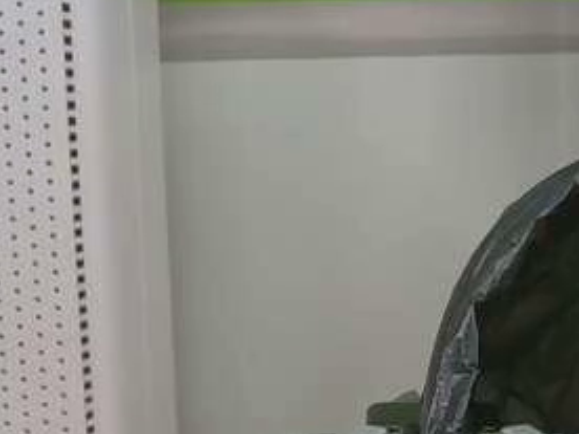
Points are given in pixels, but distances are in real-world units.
The point at (500, 13) and the point at (154, 263) are 0.7 m apart.
The point at (93, 179) lies at roughly 0.8 m from the camera.
From the look of it, the point at (512, 154) is 1.2 m from the camera.
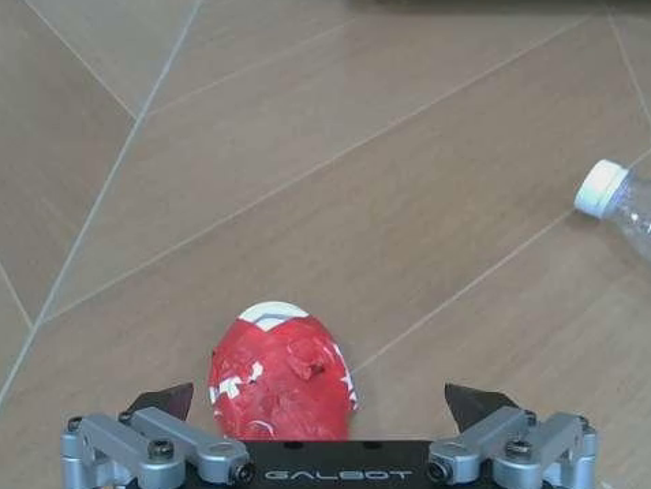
The red can @ (280, 370) and the point at (519, 71) are 0.4 m apart.
The point at (92, 182) lies at roughly 0.4 m from the camera.
From the look of it, the point at (217, 247) is 0.4 m from the camera.
